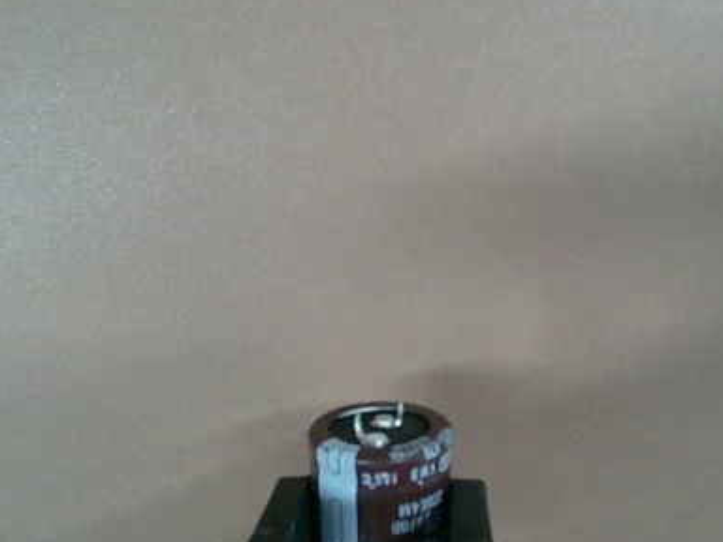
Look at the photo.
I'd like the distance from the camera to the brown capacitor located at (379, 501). approximately 5.5 inches
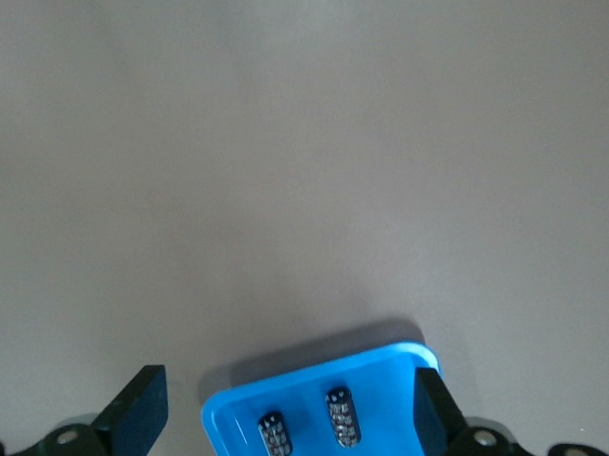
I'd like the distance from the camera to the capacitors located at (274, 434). approximately 18.1 inches
